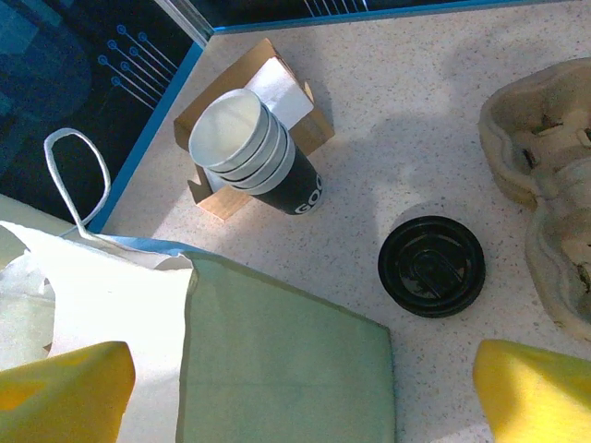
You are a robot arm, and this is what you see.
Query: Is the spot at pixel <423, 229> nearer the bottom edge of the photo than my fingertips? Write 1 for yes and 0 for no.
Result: 0.
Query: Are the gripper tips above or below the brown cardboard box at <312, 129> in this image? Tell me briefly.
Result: In the image, the gripper tips are below the brown cardboard box at <312, 129>.
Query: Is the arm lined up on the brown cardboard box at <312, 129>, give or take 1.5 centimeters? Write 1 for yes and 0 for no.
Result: 0
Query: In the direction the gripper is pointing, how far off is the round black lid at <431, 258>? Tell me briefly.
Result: 22.0 centimeters or so.
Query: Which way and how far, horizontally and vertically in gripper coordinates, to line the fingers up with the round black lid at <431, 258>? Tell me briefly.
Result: It's 12.3 centimeters to the right and 10.4 centimeters down.
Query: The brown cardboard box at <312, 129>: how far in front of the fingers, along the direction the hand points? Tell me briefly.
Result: Close to 41.1 centimeters.
